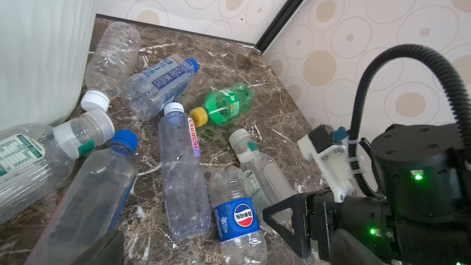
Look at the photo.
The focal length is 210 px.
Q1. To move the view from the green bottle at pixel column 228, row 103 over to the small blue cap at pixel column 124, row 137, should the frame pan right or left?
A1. Left.

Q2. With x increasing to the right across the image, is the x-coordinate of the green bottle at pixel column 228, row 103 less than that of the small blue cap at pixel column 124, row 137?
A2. No.

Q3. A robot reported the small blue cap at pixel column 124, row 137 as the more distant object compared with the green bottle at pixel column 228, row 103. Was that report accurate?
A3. No.

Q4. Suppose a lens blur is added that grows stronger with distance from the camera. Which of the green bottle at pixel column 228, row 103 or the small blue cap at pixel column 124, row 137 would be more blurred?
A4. The green bottle.

